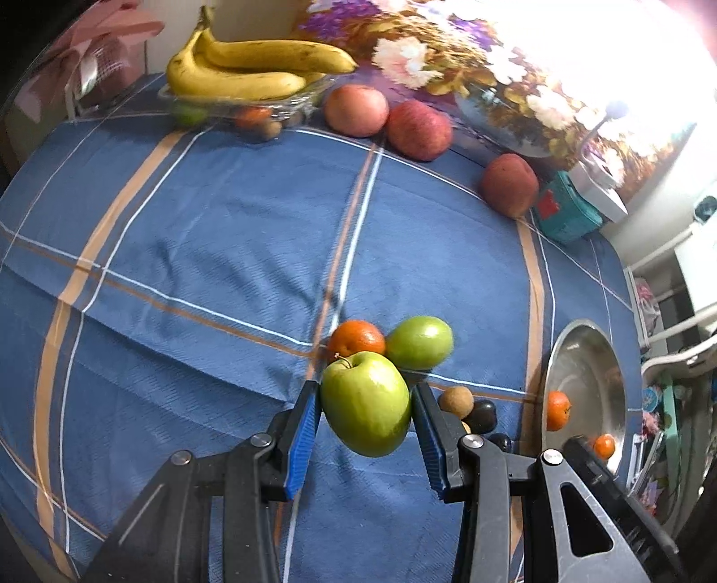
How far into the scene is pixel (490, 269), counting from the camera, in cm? 25.2 cm
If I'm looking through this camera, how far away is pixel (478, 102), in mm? 252 mm
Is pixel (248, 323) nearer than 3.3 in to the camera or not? No
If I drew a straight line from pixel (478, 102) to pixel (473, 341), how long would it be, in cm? 30.4 cm
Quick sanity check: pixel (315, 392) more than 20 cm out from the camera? No
